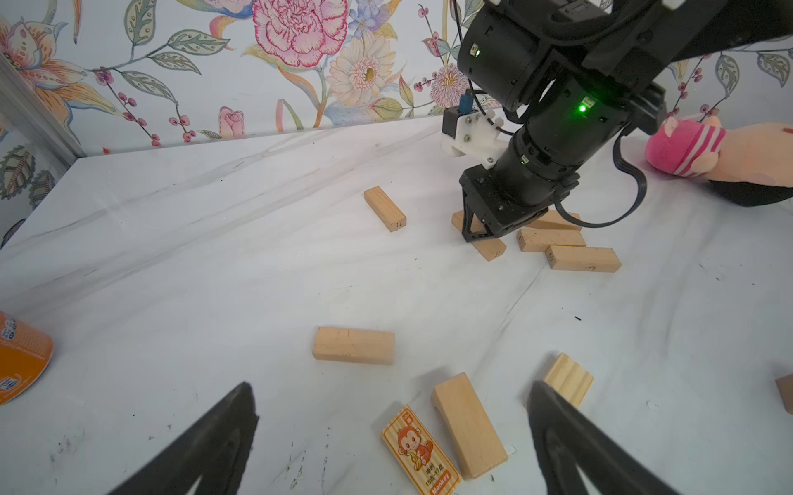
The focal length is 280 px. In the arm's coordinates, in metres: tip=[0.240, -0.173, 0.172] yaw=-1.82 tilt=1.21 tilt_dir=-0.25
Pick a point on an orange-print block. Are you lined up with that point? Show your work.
Orange-print block: pixel (425, 463)
Going straight down, the gripper lands at: (387, 465)
Gap right in the picture ≈ 0.028 m
Gap up in the picture ≈ 0.000 m
Picture right, in the arm's axes = (cos(yaw), sin(yaw)) = (cos(-1.82), sin(-1.82)) = (-0.247, -0.969)
Picture up, in the arm's axes = (-sin(yaw), cos(yaw)) = (0.969, -0.247)
Move = gap right × picture right + gap up × picture up = 0.028 × (-0.247, -0.969) + 0.000 × (0.969, -0.247) = (-0.007, -0.027) m
New position = tip + move = (0.240, -0.173) + (-0.007, -0.027) = (0.233, -0.200) m
Length of the move = √((-0.007)² + (-0.027)²) = 0.028 m
Lined up (within 0.02 m)? 0.028 ≥ 0.02, so no
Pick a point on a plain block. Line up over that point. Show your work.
Plain block: pixel (480, 449)
Going straight down, the gripper lands at: (387, 465)
Gap right in the picture ≈ 0.065 m
Gap up in the picture ≈ 0.004 m
Picture right, in the arm's axes = (cos(yaw), sin(yaw)) = (cos(-1.82), sin(-1.82)) = (-0.247, -0.969)
Picture up, in the arm's axes = (-sin(yaw), cos(yaw)) = (0.969, -0.247)
Move = gap right × picture right + gap up × picture up = 0.065 × (-0.247, -0.969) + 0.004 × (0.969, -0.247) = (-0.012, -0.064) m
New position = tip + move = (0.240, -0.173) + (-0.012, -0.064) = (0.228, -0.237) m
Length of the move = √((-0.012)² + (-0.064)²) = 0.065 m
Lined up already (within 0.02 m)? 0.065 ≥ 0.02, so no
